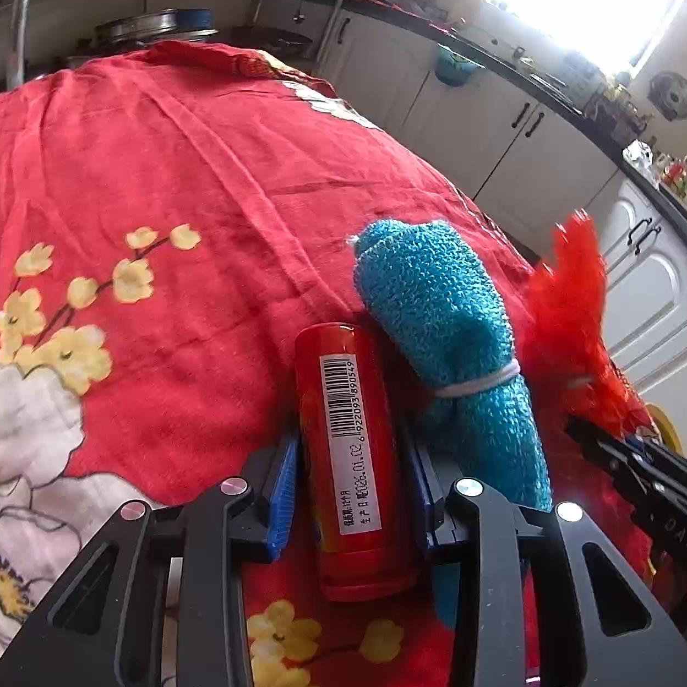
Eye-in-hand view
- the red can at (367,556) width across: 27 mm
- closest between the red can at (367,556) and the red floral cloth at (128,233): the red can
